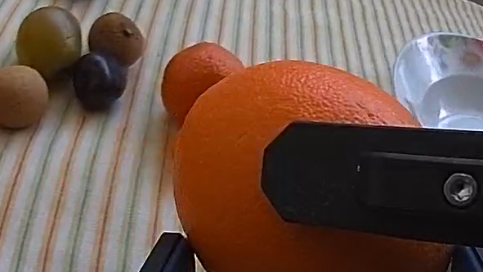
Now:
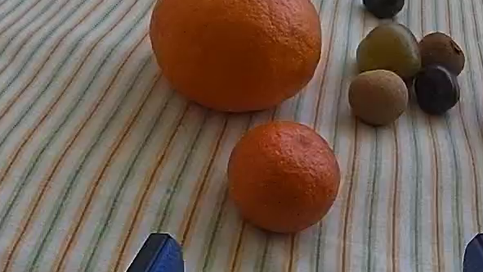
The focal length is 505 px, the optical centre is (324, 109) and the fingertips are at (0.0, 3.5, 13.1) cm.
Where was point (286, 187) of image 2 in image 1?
out of view
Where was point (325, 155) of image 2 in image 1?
out of view
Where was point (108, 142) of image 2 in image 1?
out of view
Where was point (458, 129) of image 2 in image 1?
[116, 127]
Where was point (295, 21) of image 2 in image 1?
out of view
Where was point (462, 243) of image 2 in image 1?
out of view
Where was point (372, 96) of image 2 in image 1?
out of view
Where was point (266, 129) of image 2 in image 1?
out of view
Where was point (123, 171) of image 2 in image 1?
out of view
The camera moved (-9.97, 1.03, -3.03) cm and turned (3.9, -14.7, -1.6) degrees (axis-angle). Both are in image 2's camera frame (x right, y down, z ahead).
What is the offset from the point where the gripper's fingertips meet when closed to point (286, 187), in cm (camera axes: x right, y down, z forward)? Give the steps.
Match in image 1: out of view, so can't triangulate
Estimated depth ~ 15.7 cm
Right of the camera = (x - centre x) * depth / focal length = (286 - 324) * 15.7 / 505 = -1.2 cm
Down from the camera = (y - centre y) * depth / focal length = (187 - 109) * 15.7 / 505 = 2.4 cm
Offset = (right, down, depth) - fingertips = (-1.2, 2.4, 15.7) - (0.0, 3.5, 13.1) = (-1.2, -1.1, 2.6) cm
Between the fingers? no
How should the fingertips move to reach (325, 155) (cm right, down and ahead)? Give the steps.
Match in image 1: out of view, so can't triangulate
Estimated depth ~ 16.7 cm
Right of the camera = (x - centre x) * depth / focal length = (325 - 324) * 16.7 / 505 = 0.0 cm
Down from the camera = (y - centre y) * depth / focal length = (155 - 109) * 16.7 / 505 = 1.5 cm
Offset = (right, down, depth) - fingertips = (0.0, 1.5, 16.7) - (0.0, 3.5, 13.1) = (0.0, -2.0, 3.6) cm
Between the fingers? no
